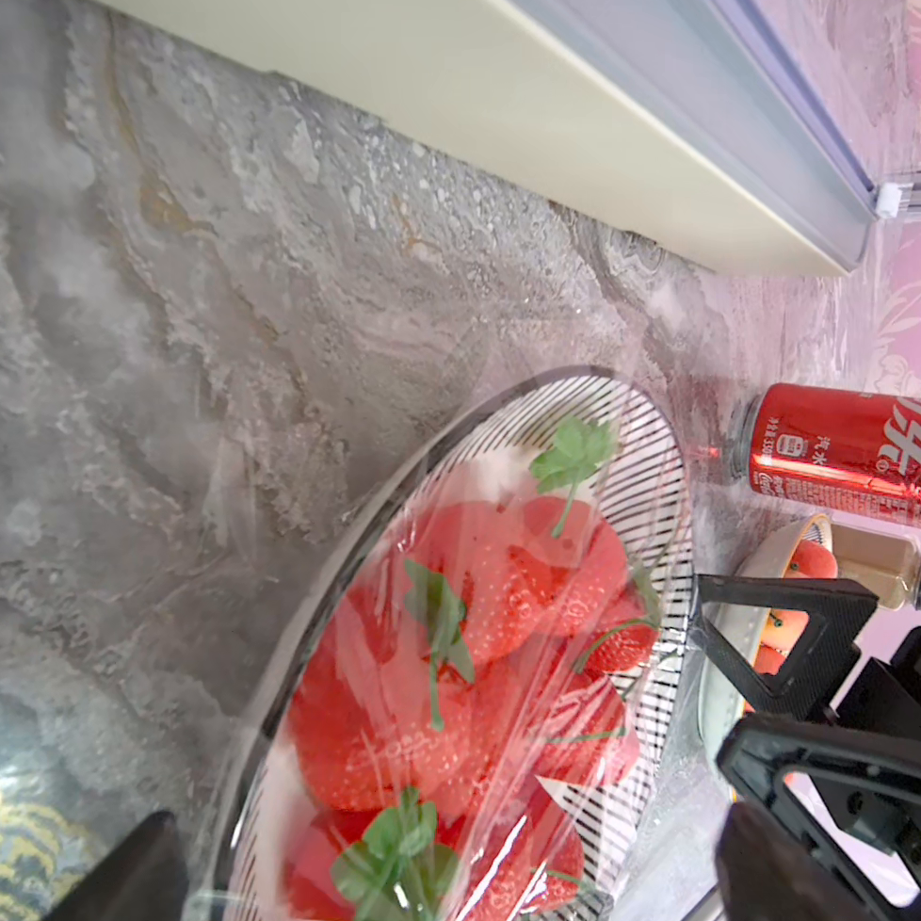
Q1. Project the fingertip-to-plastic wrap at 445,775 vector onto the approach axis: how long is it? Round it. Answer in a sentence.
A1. The forward distance from the fingertips along the gripper's pointing direction to the plastic wrap at 445,775 is 4 cm.

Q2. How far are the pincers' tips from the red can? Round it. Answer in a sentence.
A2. Right now, the red can is 34 cm from the gripper tips.

